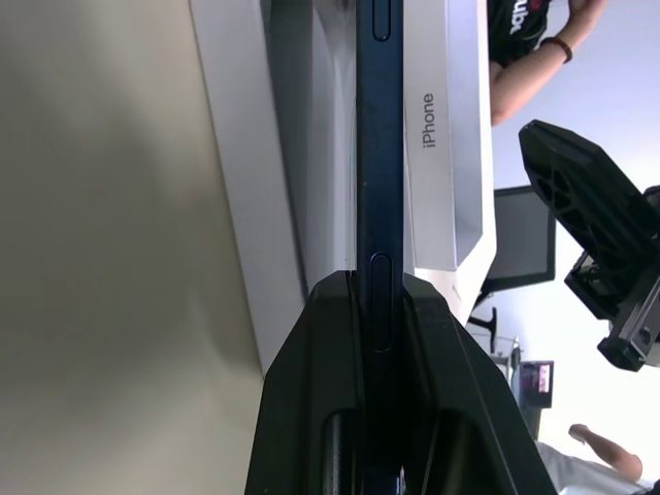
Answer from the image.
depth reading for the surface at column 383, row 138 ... 7.7 cm
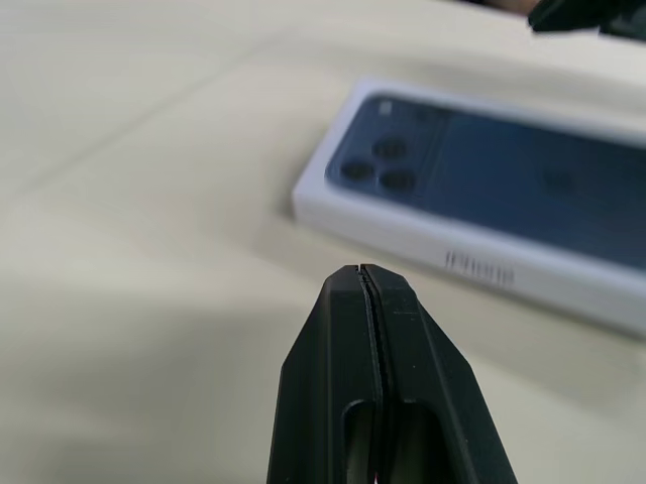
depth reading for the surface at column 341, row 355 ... 6.2 cm
